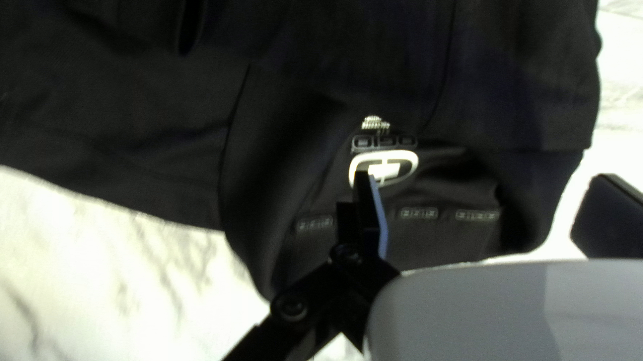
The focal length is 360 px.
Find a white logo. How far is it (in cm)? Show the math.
Pixel: (391, 164)
Endpoints: (381, 150), (385, 186)
Size in pixels = √((385 - 381)² + (186 - 150)²) = 36 px
Physical size ≈ 2.2 cm
Distance = focal length · physical size / size in pixels = 360 · 2.2 / 36 = 22.0 cm
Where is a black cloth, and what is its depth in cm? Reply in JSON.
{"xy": [186, 104], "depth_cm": 18.3}
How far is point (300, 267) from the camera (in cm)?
22.0
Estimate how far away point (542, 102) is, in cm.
16.7
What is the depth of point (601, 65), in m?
0.182
